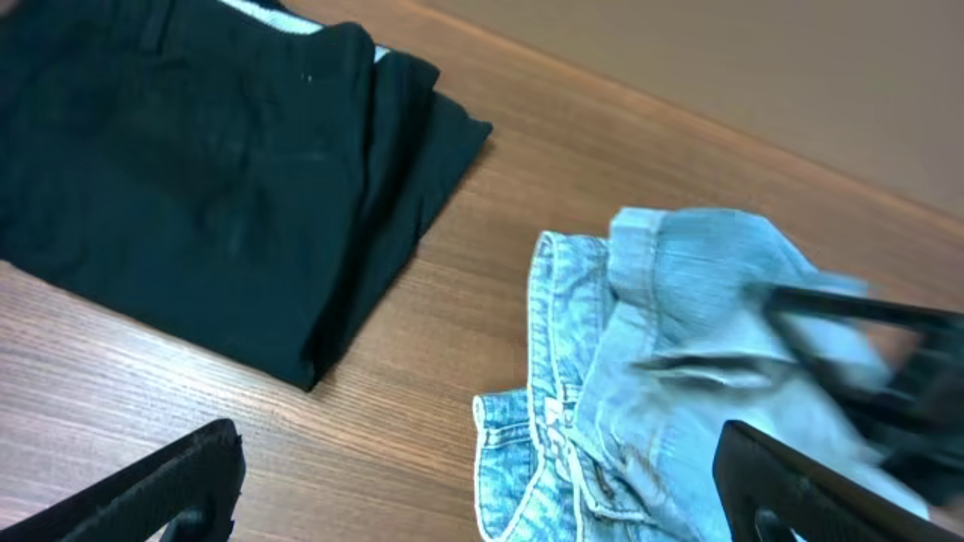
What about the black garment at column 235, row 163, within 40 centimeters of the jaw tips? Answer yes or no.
yes
